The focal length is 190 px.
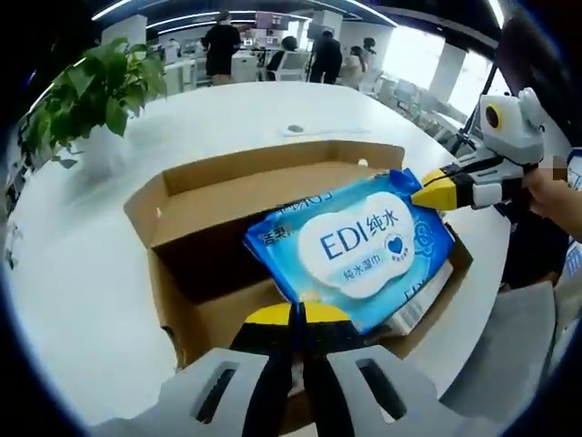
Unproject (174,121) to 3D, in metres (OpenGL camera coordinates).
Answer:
(-0.365, 0.280, -0.427)

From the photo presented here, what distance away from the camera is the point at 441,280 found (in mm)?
159

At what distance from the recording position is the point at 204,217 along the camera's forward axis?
0.499ft

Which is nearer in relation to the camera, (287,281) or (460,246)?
(287,281)

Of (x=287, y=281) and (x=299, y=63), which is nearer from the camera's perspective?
(x=287, y=281)

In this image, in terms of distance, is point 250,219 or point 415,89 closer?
point 250,219

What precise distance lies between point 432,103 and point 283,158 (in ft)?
15.783

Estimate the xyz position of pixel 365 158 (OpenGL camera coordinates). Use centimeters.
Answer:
(10.7, 9.3, -28.5)

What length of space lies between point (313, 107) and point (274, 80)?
2116 mm

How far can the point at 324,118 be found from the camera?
20.54 inches

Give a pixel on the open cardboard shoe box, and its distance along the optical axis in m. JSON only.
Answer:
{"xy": [182, 195], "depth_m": 0.227}

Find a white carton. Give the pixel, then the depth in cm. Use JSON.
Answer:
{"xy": [420, 300], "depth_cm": 14.3}

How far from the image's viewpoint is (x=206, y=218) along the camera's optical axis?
150 millimetres

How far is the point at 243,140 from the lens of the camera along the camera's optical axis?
1.246 ft

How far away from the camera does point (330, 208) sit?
0.487ft

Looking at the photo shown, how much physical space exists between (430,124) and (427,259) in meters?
2.628

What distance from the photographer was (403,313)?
13.6 centimetres

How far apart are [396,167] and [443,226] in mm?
111

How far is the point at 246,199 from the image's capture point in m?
0.182
